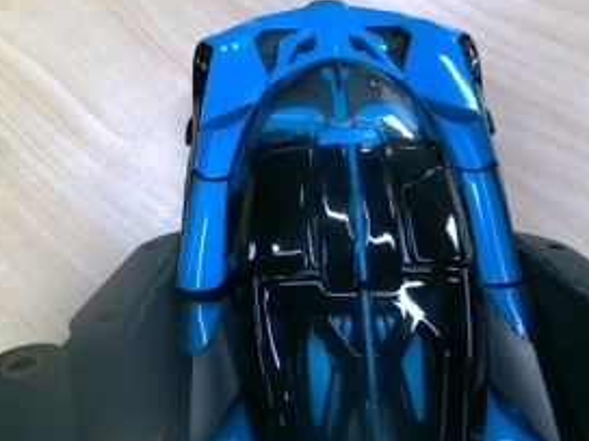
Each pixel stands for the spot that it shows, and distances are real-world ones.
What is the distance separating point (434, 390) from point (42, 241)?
99mm

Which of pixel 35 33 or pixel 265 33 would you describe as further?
pixel 35 33

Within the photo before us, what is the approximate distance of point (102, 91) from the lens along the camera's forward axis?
0.458 ft

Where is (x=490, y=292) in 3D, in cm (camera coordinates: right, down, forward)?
(3.1, 1.2, 7.4)

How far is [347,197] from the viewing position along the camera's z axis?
0.250 feet

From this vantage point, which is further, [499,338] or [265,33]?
[265,33]

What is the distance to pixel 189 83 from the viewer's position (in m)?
0.140

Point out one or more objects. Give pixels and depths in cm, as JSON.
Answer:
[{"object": "car", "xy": [356, 139], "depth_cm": 8.0}]

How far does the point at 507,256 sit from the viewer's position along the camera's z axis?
77 millimetres

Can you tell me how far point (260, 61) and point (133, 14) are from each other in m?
0.083

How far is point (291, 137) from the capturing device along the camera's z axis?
84mm

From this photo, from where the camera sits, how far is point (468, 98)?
0.089m

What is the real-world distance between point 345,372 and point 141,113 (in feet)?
0.327

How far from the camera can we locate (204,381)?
69mm

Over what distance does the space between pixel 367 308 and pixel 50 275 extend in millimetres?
81

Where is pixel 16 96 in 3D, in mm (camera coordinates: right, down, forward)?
(-81, -36, 140)

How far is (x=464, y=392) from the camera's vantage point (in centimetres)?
6.7

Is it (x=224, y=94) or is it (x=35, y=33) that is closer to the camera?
(x=224, y=94)
